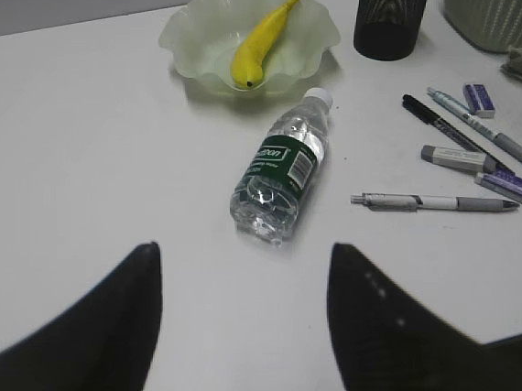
Prompt: Would going 30 centimeters forward leave the gripper's fingertips short of the banana at column 247, row 60?
Response: yes

Prompt: Determine whether the black pen at column 425, row 114 lies to the right or left of the gripper in image coordinates.
Response: right

Prompt: As pictured, are the gripper fingers to the left or the right of the bottle at column 272, row 187?
Response: left

Prompt: To reach the banana at column 247, row 60, which vertical direction in the picture must the bottle at column 272, row 187 travel?
Response: up

